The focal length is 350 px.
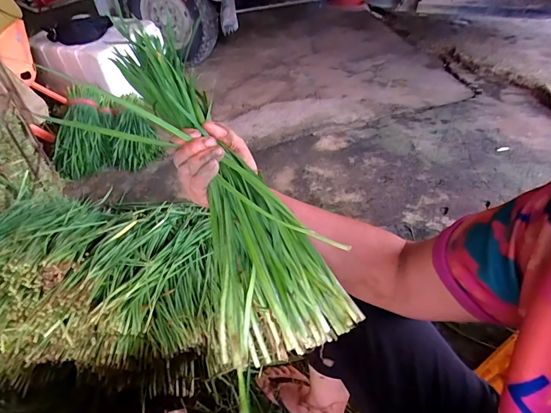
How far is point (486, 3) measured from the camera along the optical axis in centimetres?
141.2

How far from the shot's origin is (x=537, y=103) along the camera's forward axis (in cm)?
144.2

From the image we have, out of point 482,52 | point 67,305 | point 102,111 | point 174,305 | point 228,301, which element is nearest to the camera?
point 228,301

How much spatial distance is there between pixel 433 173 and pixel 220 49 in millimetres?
1452

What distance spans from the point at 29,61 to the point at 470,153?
5.851 ft

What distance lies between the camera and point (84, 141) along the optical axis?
1378mm

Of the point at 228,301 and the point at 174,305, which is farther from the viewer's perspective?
the point at 174,305

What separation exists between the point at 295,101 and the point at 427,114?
587 millimetres

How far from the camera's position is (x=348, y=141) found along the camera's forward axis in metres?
1.432

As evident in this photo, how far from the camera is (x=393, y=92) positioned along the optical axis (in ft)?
5.446

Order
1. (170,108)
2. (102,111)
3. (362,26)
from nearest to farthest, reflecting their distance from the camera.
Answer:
(170,108) → (102,111) → (362,26)

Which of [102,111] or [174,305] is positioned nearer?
[174,305]

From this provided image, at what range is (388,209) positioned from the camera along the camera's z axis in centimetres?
111.6

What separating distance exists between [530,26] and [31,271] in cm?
238.4

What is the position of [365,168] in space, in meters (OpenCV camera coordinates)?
(0.328, -0.141, 1.270)

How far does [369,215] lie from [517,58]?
1.295m

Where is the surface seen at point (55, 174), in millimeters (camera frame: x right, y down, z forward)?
(-789, -116, 1243)

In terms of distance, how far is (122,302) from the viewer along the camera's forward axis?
25.00 inches

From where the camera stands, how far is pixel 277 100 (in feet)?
5.613

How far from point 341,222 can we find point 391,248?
0.062 m

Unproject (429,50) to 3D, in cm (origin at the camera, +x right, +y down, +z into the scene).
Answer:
(85.6, -87.1, 193.1)

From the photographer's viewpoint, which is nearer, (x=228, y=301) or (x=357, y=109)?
(x=228, y=301)

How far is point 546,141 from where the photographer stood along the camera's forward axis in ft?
4.215
